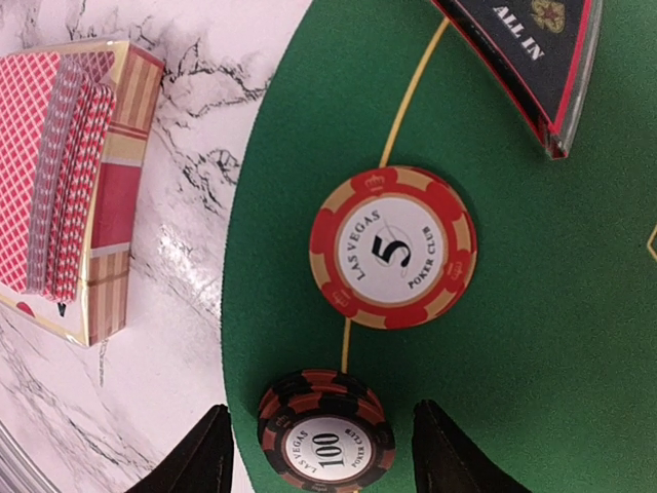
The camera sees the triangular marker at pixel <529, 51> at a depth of 3.1 in.
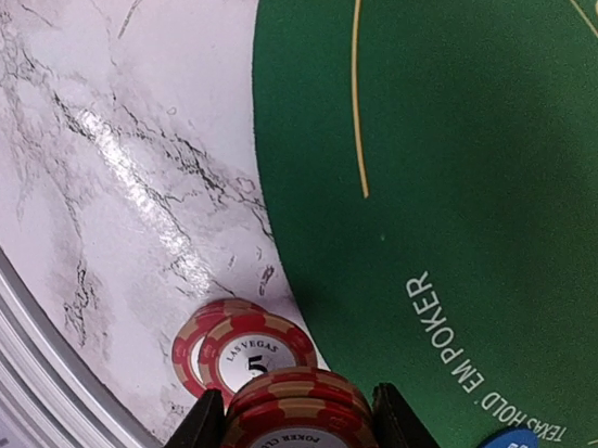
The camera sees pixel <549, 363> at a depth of 6.1 in.
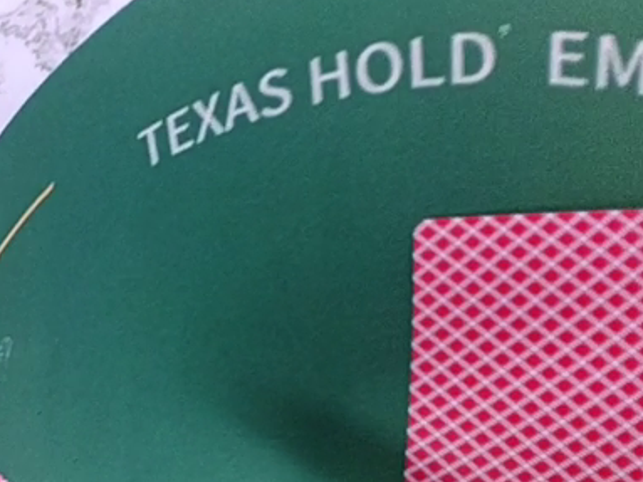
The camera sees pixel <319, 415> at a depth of 4.3 in.
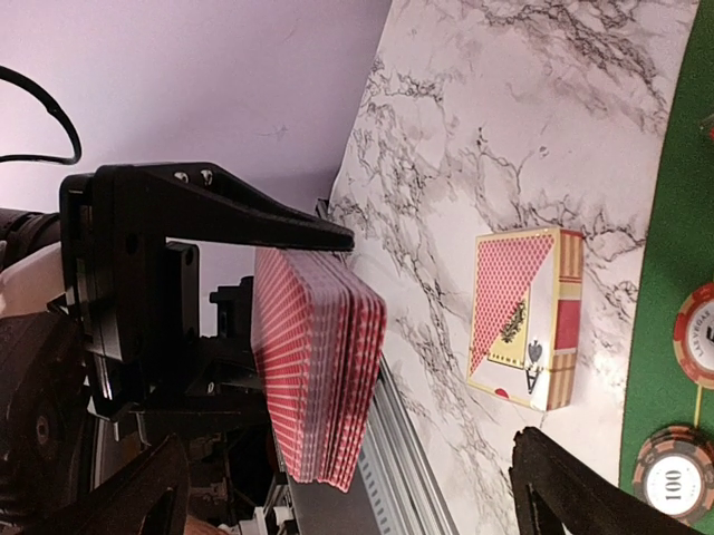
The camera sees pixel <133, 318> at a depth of 4.8 in.
